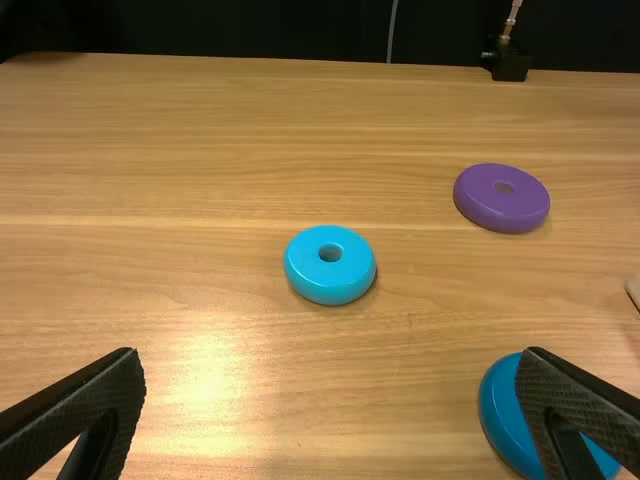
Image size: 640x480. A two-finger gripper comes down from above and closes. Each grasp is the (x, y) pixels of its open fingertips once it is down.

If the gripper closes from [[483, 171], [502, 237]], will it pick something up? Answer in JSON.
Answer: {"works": true}

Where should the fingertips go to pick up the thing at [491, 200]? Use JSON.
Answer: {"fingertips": [[447, 184], [552, 222]]}

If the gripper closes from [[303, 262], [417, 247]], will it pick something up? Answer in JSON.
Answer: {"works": false, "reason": "finger_hits_object"}

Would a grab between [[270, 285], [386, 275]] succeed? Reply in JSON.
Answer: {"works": true}

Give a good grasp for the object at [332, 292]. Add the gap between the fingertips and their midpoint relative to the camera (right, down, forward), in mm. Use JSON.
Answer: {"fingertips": [[270, 266], [388, 275]], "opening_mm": 81, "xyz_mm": [4, 23, 270]}

